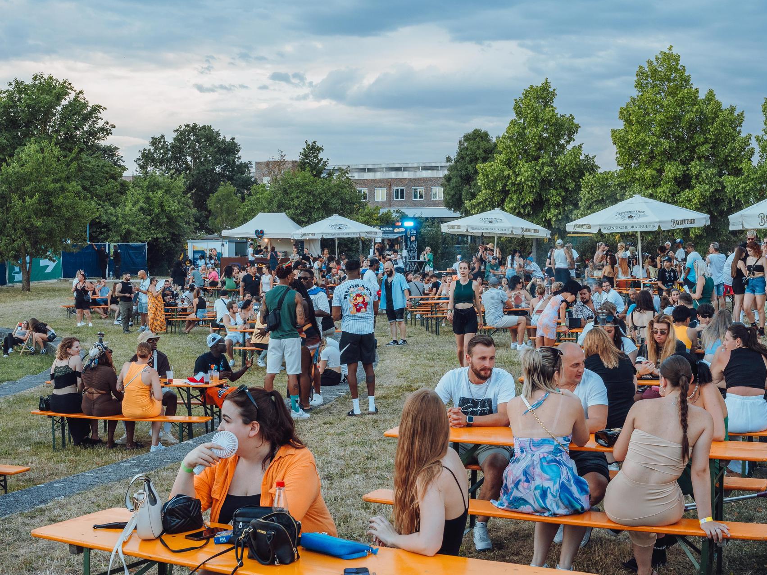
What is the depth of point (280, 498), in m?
3.26
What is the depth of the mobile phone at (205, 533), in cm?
331.1
